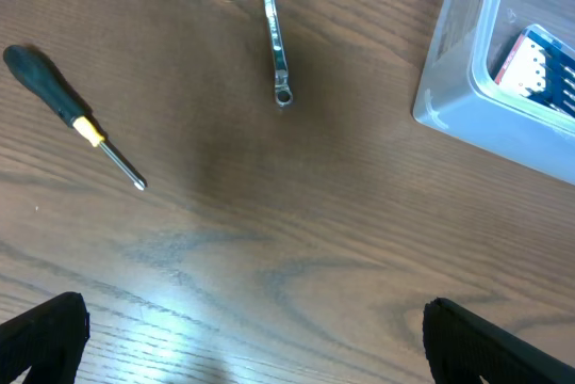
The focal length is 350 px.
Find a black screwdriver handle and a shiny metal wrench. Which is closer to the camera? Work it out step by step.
Black screwdriver handle: pixel (28, 65), depth ≈ 26.3 cm
Shiny metal wrench: pixel (281, 89), depth ≈ 29.5 cm
Compare the depths: 26.3 < 29.5
Closer: black screwdriver handle
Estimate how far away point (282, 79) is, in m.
0.294
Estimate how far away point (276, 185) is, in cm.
29.3
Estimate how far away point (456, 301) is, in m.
0.302
